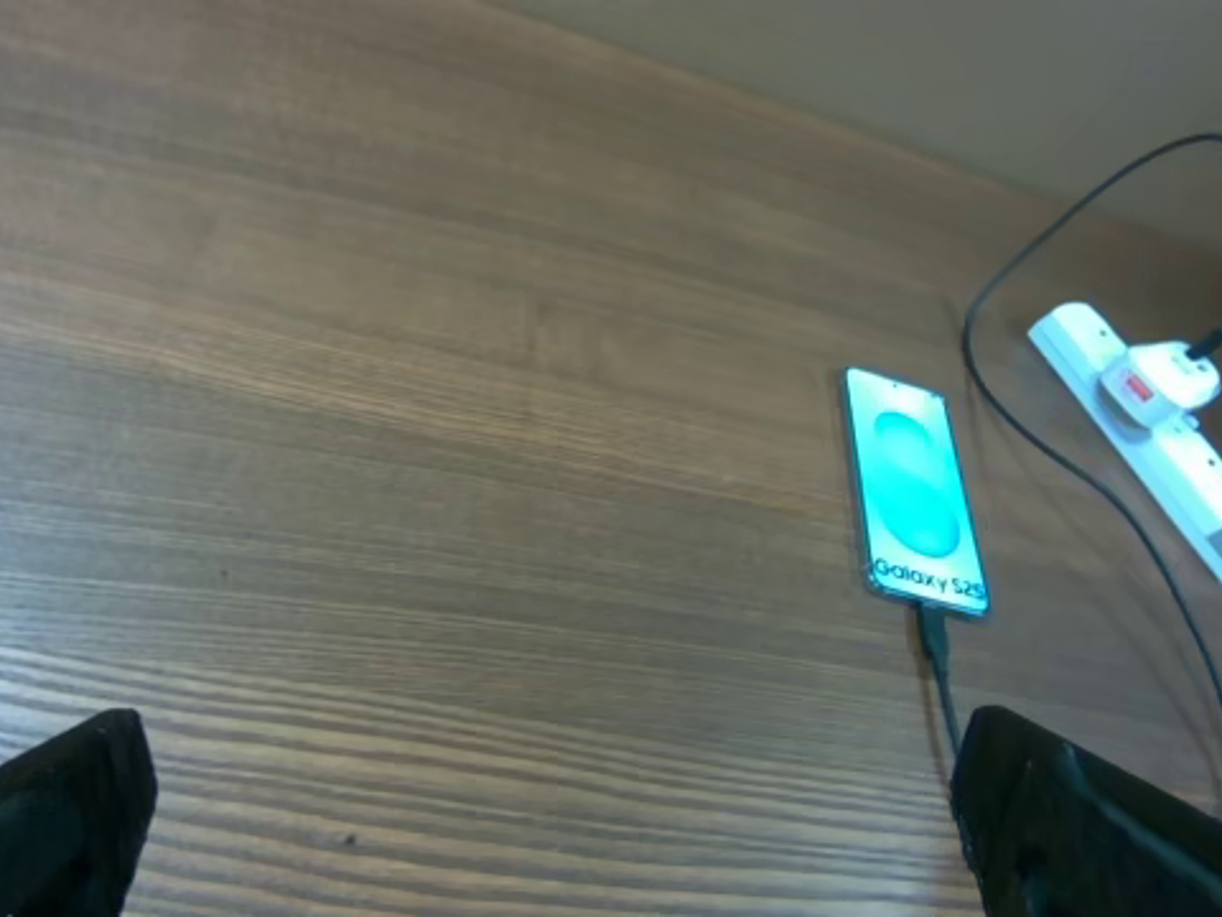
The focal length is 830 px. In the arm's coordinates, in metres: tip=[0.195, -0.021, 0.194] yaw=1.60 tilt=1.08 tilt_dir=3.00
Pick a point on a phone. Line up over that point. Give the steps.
Phone: at (922, 559)
Going straight down, the gripper lands: below the picture
Offset right in the picture ≈ 0.262 m
Offset up in the picture ≈ 0.171 m
Picture right, in the arm's axes = (cos(yaw), sin(yaw)) = (cos(1.60), sin(1.60)) = (-0.029, 1.000)
Picture up, in the arm's axes = (-sin(yaw), cos(yaw)) = (-1.000, -0.029)
Move = offset right × picture right + offset up × picture up = 0.262 × (-0.029, 1.000) + 0.171 × (-1.000, -0.029) = (-0.179, 0.257) m
Target = tip + move = (0.195, -0.021) + (-0.179, 0.257) = (0.016, 0.236) m
Length of the move = √((-0.179)² + 0.257²) = 0.313 m
Lined up before moving (within 0.02 m)? 0.313 ≥ 0.02, so no
